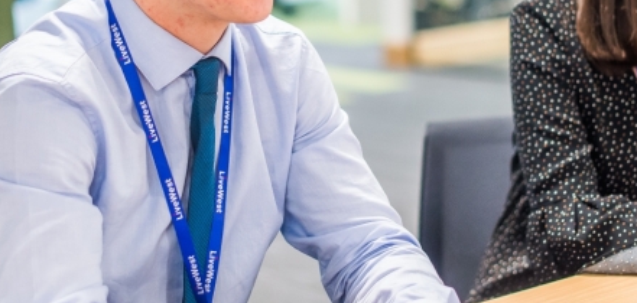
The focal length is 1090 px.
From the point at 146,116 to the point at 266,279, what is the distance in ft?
9.10

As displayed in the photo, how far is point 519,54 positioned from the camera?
2.06 m

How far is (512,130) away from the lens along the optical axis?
84.9 inches

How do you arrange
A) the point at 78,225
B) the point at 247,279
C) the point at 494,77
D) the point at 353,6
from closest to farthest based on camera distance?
the point at 78,225
the point at 247,279
the point at 494,77
the point at 353,6

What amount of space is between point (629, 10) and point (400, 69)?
647cm

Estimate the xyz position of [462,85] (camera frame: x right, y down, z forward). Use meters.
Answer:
(1.02, -0.47, 7.71)

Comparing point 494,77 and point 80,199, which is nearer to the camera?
point 80,199

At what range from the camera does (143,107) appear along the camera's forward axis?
55.2 inches

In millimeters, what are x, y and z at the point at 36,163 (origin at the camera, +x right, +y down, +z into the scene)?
(-322, 14, 1256)

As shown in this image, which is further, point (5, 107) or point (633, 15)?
point (633, 15)

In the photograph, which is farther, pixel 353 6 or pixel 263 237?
pixel 353 6

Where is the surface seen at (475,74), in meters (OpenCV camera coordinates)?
(1.17, -0.58, 8.10)

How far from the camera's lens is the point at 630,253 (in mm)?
1729

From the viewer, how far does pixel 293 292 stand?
13.1 feet

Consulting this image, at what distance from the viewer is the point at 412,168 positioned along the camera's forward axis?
546 cm

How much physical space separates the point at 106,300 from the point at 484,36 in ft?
24.5

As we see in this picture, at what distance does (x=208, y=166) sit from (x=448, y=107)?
18.3 ft

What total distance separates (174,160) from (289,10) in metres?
9.93

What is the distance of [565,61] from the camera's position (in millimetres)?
2033

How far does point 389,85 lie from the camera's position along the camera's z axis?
7828 millimetres

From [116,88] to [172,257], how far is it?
0.76 ft

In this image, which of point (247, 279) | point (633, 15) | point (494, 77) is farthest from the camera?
point (494, 77)

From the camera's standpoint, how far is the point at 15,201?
4.04 feet
